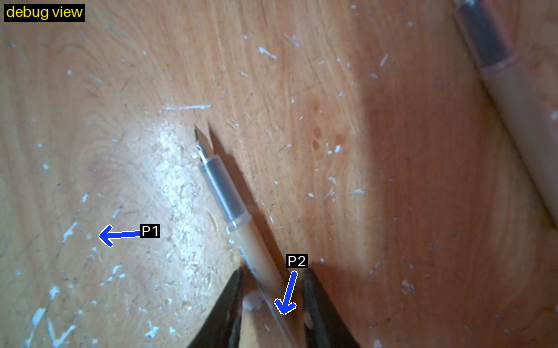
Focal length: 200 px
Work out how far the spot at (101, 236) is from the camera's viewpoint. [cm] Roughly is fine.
10 cm
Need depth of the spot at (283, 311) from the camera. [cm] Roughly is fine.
9 cm
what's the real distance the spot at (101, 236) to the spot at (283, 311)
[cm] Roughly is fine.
10 cm
